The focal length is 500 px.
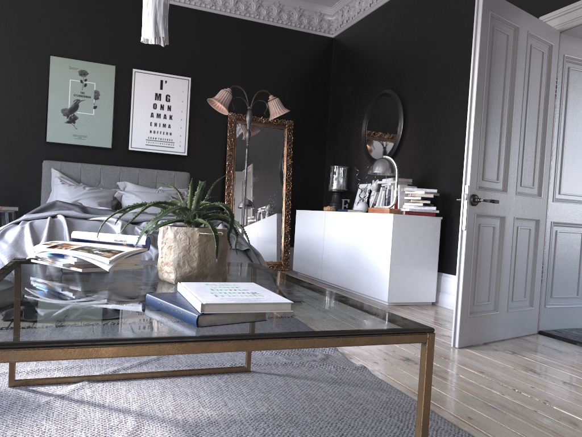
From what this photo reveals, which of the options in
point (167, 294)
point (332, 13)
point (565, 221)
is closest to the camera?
point (167, 294)

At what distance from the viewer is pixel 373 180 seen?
5.81 meters

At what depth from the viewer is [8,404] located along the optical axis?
1.99m

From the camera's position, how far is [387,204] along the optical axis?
5379mm

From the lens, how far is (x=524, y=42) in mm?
3605

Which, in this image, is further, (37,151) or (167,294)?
(37,151)

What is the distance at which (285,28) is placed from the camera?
7343mm

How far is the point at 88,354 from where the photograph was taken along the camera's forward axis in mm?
945

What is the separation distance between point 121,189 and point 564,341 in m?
5.13

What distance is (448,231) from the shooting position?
5.01 meters

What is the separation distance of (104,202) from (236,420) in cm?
452

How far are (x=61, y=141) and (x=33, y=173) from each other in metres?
0.52

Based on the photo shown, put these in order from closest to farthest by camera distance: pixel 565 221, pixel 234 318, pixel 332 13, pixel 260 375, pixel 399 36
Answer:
1. pixel 234 318
2. pixel 260 375
3. pixel 565 221
4. pixel 399 36
5. pixel 332 13

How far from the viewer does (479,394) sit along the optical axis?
2.47 m

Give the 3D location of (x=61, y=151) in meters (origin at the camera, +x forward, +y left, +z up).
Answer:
(6.33, 2.88, 0.97)

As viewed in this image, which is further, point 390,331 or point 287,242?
point 287,242

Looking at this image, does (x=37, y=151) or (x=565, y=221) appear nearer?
(x=565, y=221)

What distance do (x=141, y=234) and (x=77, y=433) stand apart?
30.4 inches

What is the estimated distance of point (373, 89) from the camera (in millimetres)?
6483

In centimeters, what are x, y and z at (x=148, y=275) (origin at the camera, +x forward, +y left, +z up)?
(188, 53, -17)

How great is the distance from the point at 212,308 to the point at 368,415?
49.6 inches

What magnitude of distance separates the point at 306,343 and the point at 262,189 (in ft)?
20.3

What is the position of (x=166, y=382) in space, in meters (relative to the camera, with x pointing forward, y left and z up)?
(2.35, 0.58, -0.72)
